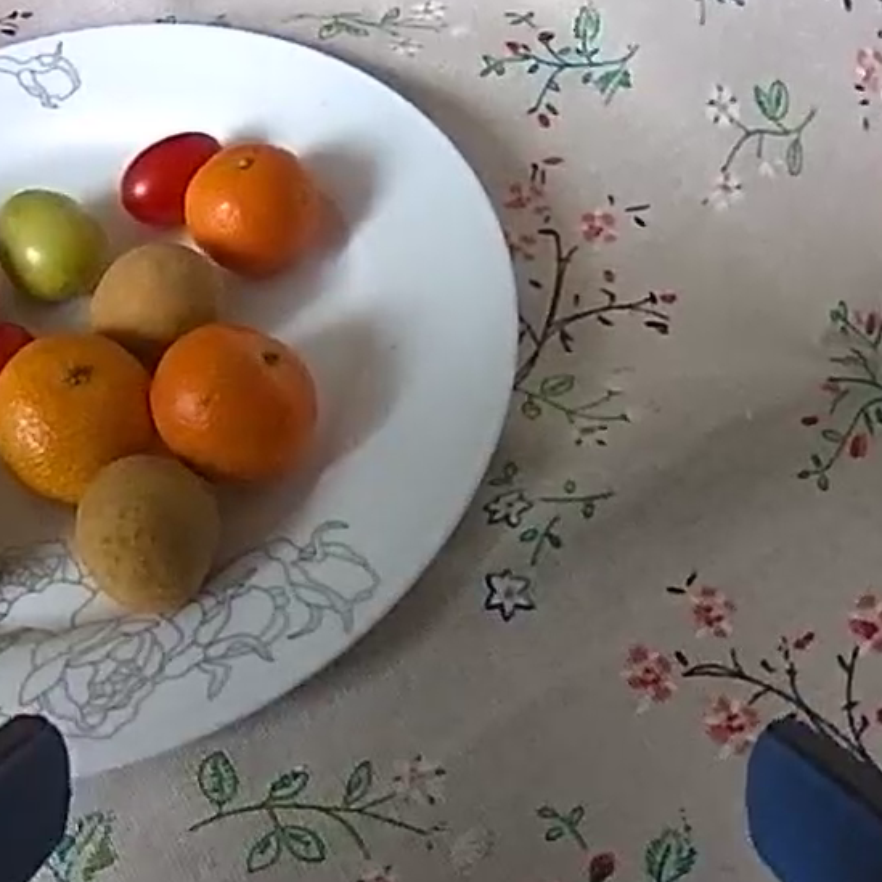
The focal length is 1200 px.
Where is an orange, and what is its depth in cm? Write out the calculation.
Pixel: (69, 399)
Opposite edges: (1, 458), (138, 363)
Span in the image = √((138 − 1)² + (458 − 363)²) = 167 px
Real span ≈ 3.3 cm
Distance from the camera = focal length × real span ÷ span in the image = 1200 × 3.3 ÷ 167 = 23.7 cm
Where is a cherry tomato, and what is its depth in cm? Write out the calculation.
Pixel: (159, 174)
Opposite edges: (140, 223), (185, 134)
Span in the image = √((185 − 140)² + (223 − 134)²) = 100 px
Real span ≈ 2.3 cm
Distance from the camera = focal length × real span ÷ span in the image = 1200 × 2.3 ÷ 100 = 27.6 cm
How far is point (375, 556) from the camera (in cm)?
22.0
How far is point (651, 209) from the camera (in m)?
0.281
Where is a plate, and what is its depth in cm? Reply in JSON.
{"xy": [400, 320], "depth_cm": 25.5}
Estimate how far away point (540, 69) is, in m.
0.302
